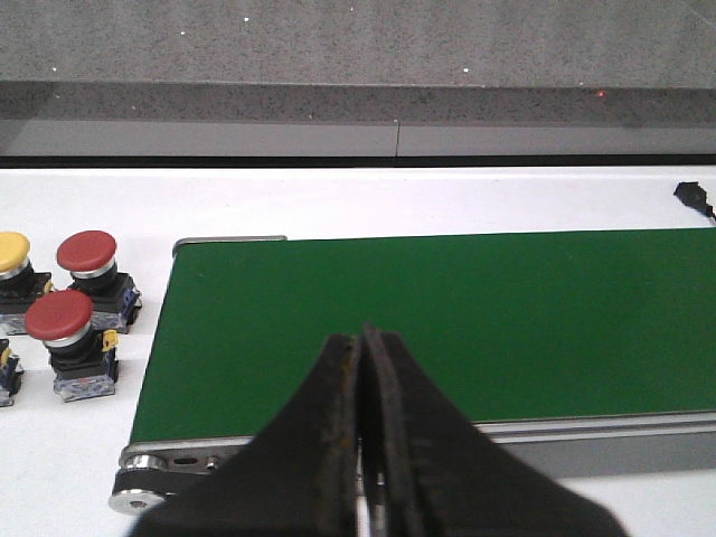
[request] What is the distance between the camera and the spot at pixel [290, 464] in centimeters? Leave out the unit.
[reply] 7
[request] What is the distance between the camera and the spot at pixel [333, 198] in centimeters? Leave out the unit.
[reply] 54
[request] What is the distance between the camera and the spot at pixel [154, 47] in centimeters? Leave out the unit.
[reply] 55
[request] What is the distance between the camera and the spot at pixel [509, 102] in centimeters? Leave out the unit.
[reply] 53
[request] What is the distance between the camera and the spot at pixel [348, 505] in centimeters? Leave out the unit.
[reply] 7
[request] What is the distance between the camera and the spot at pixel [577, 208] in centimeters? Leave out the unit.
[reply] 54
